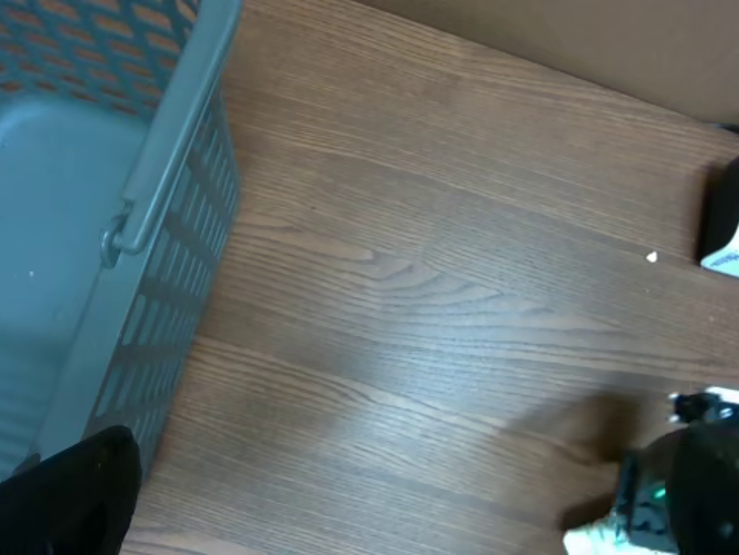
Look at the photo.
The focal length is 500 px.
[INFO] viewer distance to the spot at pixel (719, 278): 515 mm
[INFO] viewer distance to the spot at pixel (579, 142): 526 mm
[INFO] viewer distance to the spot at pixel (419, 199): 503 mm
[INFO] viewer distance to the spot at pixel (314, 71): 517 mm
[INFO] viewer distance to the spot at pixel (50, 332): 456 mm
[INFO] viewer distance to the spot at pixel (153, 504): 440 mm
